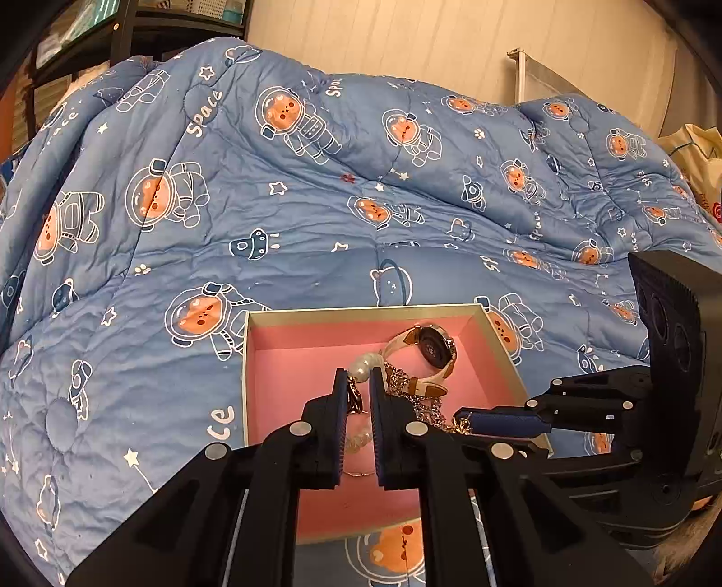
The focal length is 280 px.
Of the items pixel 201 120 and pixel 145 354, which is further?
pixel 201 120

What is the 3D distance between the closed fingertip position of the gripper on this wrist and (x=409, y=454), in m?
0.06

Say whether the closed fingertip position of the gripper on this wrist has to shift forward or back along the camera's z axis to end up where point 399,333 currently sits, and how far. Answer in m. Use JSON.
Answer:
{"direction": "forward", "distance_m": 0.104}

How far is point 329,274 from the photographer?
27.6 centimetres

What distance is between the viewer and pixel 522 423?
124mm

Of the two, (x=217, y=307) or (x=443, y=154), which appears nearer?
(x=217, y=307)

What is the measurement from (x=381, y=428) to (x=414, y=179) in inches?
15.62

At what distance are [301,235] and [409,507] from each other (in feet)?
0.97

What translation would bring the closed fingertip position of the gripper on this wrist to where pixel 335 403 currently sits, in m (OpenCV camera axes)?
(-0.008, 0.000, -0.037)

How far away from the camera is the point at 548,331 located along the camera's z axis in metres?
0.28

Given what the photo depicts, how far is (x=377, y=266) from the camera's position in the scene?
0.29 meters

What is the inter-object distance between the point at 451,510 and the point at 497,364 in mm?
188

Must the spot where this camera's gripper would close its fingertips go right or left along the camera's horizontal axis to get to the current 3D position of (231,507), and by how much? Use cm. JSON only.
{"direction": "left", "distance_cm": 3.5}

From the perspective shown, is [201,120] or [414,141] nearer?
[201,120]

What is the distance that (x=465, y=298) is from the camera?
280mm

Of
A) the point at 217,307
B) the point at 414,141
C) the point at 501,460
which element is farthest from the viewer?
the point at 414,141

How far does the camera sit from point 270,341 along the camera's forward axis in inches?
8.10

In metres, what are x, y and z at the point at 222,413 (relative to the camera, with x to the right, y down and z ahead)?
(-0.098, 0.078, 0.169)

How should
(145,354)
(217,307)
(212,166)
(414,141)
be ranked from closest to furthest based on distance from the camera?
(145,354)
(217,307)
(212,166)
(414,141)

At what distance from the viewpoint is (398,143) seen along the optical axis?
0.36 meters

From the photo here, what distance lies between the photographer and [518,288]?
302 mm

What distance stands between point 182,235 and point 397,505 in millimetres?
328

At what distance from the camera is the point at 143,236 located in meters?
0.23

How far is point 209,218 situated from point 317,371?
0.22 meters

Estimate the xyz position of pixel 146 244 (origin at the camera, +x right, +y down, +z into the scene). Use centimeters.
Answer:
(-23.7, -6.6, 23.4)

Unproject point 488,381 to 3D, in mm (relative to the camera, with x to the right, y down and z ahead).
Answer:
(114, 68, 219)

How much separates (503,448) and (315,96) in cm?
44.0
